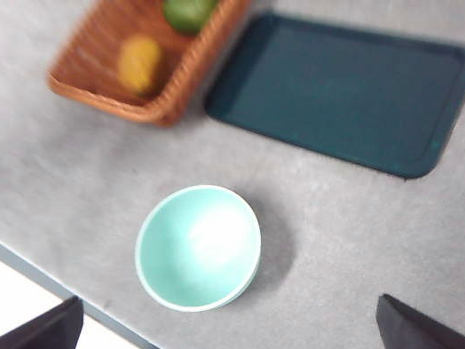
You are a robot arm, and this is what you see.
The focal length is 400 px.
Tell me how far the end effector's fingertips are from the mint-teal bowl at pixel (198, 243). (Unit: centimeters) 30.5 cm
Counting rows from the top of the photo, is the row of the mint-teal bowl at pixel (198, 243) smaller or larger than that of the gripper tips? smaller
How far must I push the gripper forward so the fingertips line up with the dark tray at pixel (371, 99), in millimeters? 337 mm
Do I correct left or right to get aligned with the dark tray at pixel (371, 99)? right
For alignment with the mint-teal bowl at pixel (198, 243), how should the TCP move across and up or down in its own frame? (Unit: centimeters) left 3.4 cm, then down 11.4 cm
